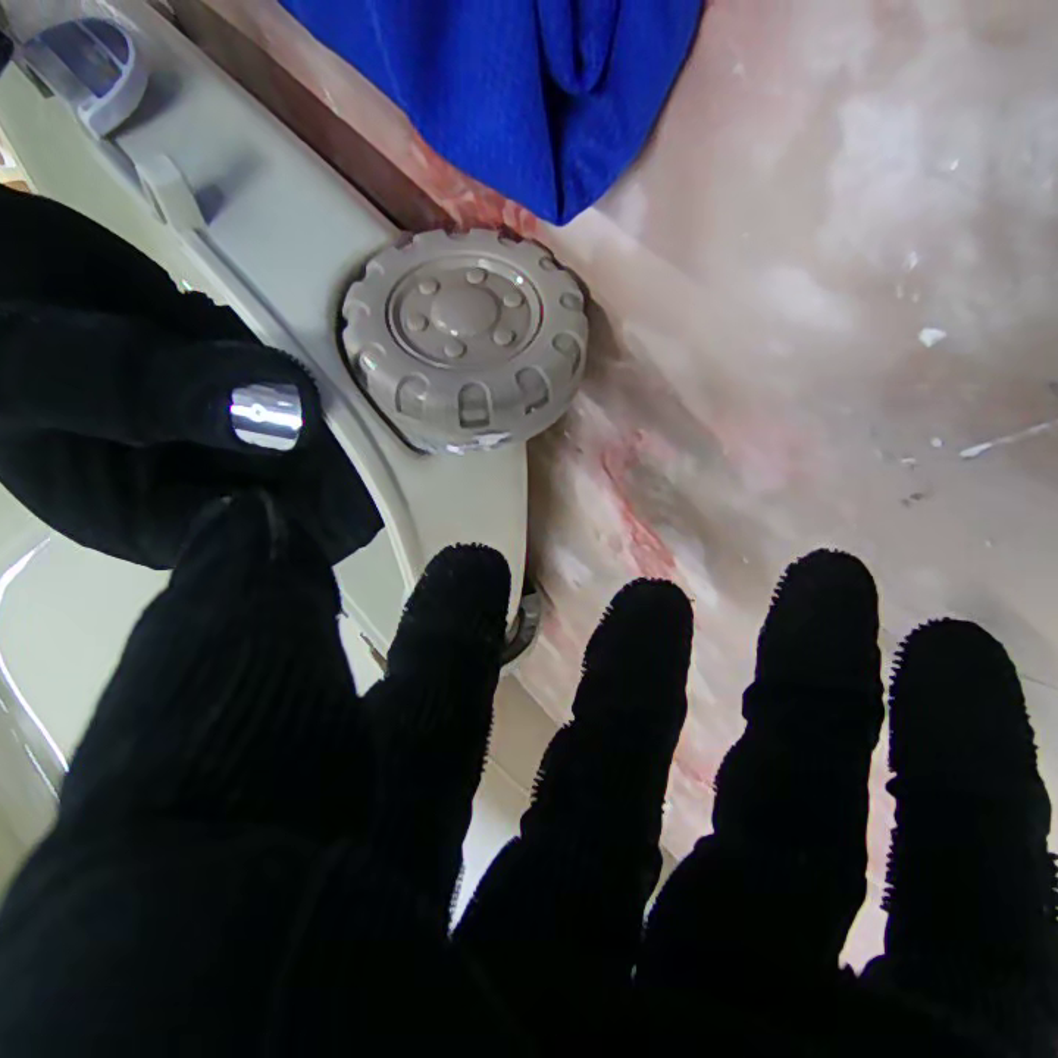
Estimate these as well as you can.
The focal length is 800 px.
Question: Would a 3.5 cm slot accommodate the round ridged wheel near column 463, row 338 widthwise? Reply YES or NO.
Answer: NO

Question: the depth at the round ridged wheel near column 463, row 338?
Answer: Depth: 179 mm.

